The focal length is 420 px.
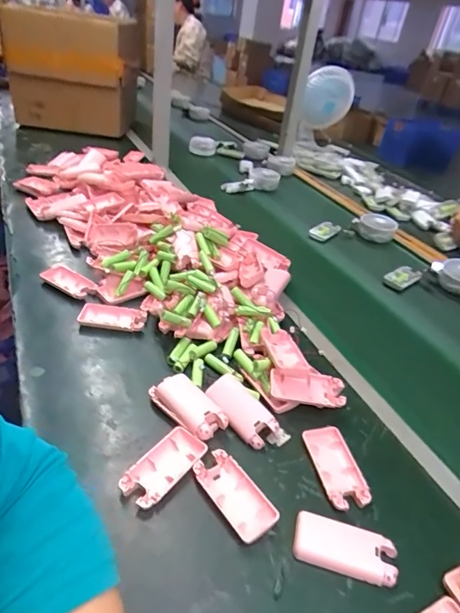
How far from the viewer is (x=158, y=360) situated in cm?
58.9

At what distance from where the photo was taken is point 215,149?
1516 mm

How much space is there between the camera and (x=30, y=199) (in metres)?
0.934

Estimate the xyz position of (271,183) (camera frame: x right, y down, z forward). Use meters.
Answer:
(0.123, -0.369, 1.256)

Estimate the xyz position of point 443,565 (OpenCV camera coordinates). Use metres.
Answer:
(0.199, 0.242, 0.393)

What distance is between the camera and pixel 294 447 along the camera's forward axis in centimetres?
49.5

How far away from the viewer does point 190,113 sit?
203.3cm

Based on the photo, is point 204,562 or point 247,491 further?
point 247,491

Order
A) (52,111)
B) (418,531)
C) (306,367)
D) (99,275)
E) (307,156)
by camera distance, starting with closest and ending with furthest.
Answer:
1. (418,531)
2. (306,367)
3. (99,275)
4. (52,111)
5. (307,156)

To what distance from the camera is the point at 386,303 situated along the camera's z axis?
0.817 metres

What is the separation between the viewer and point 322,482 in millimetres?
453

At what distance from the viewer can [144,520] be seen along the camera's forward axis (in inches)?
16.13

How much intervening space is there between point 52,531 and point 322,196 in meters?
1.187

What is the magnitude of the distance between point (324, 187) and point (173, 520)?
1.150 m

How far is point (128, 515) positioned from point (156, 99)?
1.277m

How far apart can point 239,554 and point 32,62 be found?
1.495 m

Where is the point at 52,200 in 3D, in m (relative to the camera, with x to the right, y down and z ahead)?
(-0.400, -0.240, 0.952)

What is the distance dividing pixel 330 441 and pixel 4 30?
1.532 metres

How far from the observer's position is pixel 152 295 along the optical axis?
68.8 centimetres

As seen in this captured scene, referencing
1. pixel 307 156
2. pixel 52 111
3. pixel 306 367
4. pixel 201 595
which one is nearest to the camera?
pixel 201 595

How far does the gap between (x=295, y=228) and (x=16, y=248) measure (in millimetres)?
615

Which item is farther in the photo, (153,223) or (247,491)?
(153,223)

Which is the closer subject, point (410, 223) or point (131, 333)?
point (131, 333)
